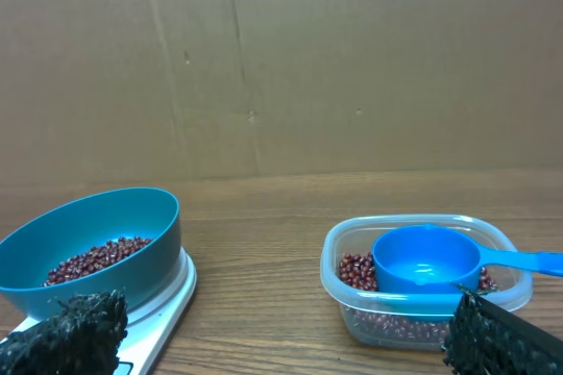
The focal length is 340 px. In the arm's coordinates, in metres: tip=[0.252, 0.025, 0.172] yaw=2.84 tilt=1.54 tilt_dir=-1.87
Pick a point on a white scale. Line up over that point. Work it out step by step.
White scale: at (154, 317)
Where the gripper would land: below the image
Offset right in the image ≈ -0.146 m
Offset up in the image ≈ 0.157 m
Image right, in the arm's axes = (cos(yaw), sin(yaw)) = (cos(2.84), sin(2.84)) = (-0.955, 0.297)
Image up, in the arm's axes = (-sin(yaw), cos(yaw)) = (-0.297, -0.955)
Move = offset right * image right + offset up * image up = -0.146 * (-0.955, 0.297) + 0.157 * (-0.297, -0.955) = (0.093, -0.193) m
Target = tip + move = (0.252, 0.025) + (0.093, -0.193) = (0.345, -0.168) m
Length of the move = sqrt(0.093^2 + (-0.193)^2) = 0.214 m
Lined up already (within 0.02 m)? 0.214 >= 0.02, so no
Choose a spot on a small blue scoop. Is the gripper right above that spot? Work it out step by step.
Small blue scoop: at (431, 258)
Where the gripper would land: below the image
Offset right in the image ≈ 0.117 m
Offset up in the image ≈ 0.188 m
Image right, in the arm's axes = (cos(yaw), sin(yaw)) = (cos(2.84), sin(2.84)) = (-0.955, 0.297)
Image up, in the arm's axes = (-sin(yaw), cos(yaw)) = (-0.297, -0.955)
Move = offset right * image right + offset up * image up = 0.117 * (-0.955, 0.297) + 0.188 * (-0.297, -0.955) = (-0.168, -0.145) m
Target = tip + move = (0.252, 0.025) + (-0.168, -0.145) = (0.084, -0.120) m
Length of the move = sqrt((-0.168)^2 + (-0.145)^2) = 0.222 m
Lined up (within 0.02 m)? 0.222 >= 0.02, so no
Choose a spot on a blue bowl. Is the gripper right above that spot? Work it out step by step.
Blue bowl: at (133, 211)
Where the gripper would land: below the image
Offset right in the image ≈ -0.198 m
Offset up in the image ≈ 0.267 m
Image right, in the arm's axes = (cos(yaw), sin(yaw)) = (cos(2.84), sin(2.84)) = (-0.955, 0.297)
Image up, in the arm's axes = (-sin(yaw), cos(yaw)) = (-0.297, -0.955)
Move = offset right * image right + offset up * image up = -0.198 * (-0.955, 0.297) + 0.267 * (-0.297, -0.955) = (0.110, -0.314) m
Target = tip + move = (0.252, 0.025) + (0.110, -0.314) = (0.362, -0.289) m
Length of the move = sqrt(0.110^2 + (-0.314)^2) = 0.333 m
Lined up (within 0.02 m)? 0.333 >= 0.02, so no
